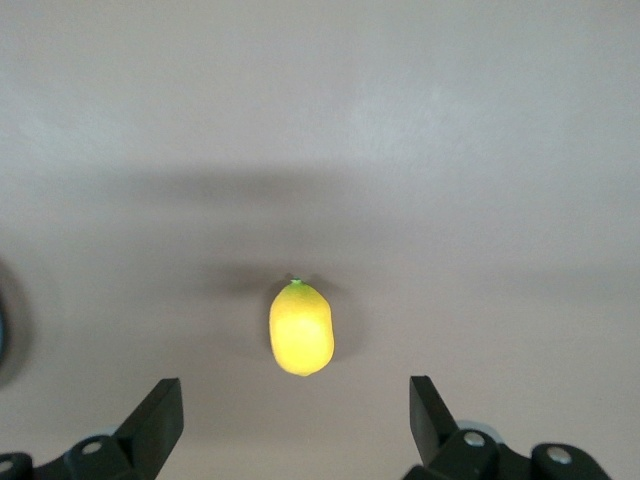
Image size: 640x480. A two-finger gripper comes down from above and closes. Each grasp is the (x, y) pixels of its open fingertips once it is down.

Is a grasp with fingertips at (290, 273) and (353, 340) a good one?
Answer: No

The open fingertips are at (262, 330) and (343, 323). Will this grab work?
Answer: Yes

